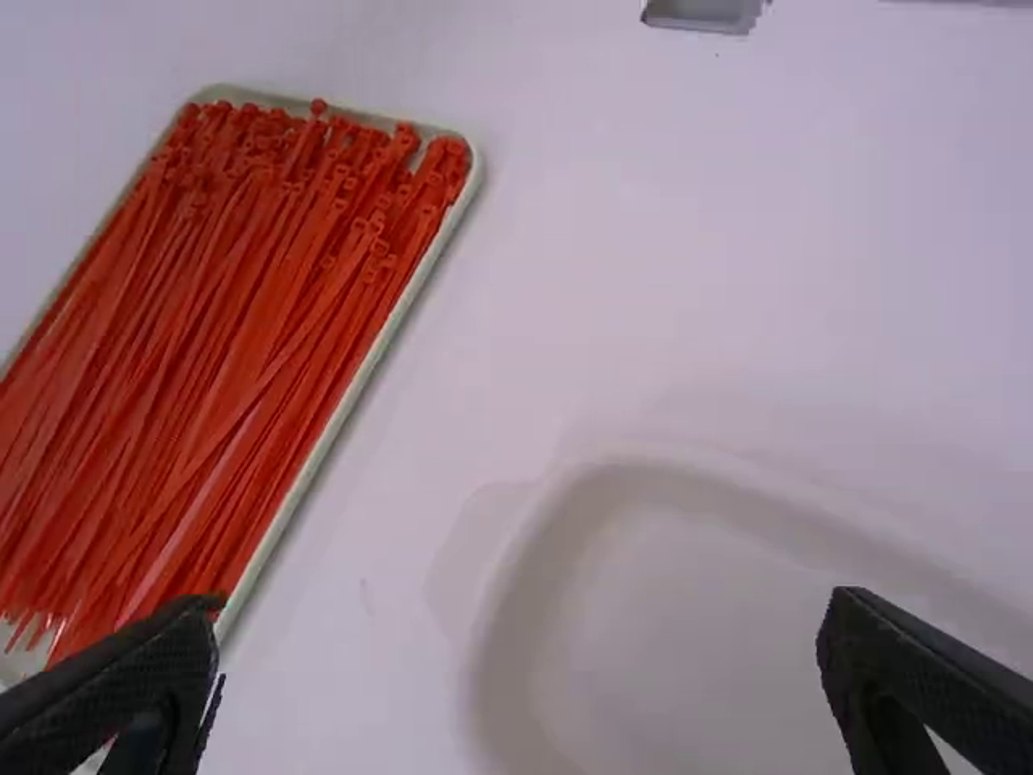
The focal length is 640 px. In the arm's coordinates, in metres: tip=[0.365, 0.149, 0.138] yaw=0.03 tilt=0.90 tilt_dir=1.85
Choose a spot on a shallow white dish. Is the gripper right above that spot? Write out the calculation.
Shallow white dish: at (694, 614)
Spot straight below the gripper: (658, 650)
Error right in the picture ≈ 0.014 m
Error up in the picture ≈ 0.013 m
Picture right, in the arm's axes = (cos(yaw), sin(yaw)) = (cos(0.03), sin(0.03)) = (1.000, 0.030)
Picture up, in the arm's axes = (-sin(yaw), cos(yaw)) = (-0.030, 1.000)
Move = error right * picture right + error up * picture up = 0.014 * (1.000, 0.030) + 0.013 * (-0.030, 1.000) = (0.014, 0.013) m
Target = tip + move = (0.365, 0.149) + (0.014, 0.013) = (0.379, 0.162) m
Distance to move = sqrt(0.014^2 + 0.013^2) = 0.019 m
Lined up (within 0.02 m)? 0.019 < 0.02, so yes
